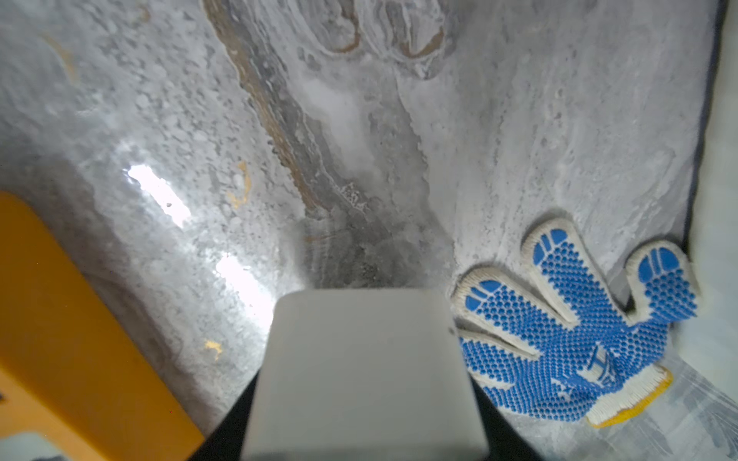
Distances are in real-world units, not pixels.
For the log: distance between pixel column 462, row 230 and pixel column 514, row 359?
0.096 metres
Looking at this photo, what's the depth of pixel column 170, row 134?
0.080 metres
What depth would a depth sensor at the camera report for pixel column 165, row 72?
0.074 metres
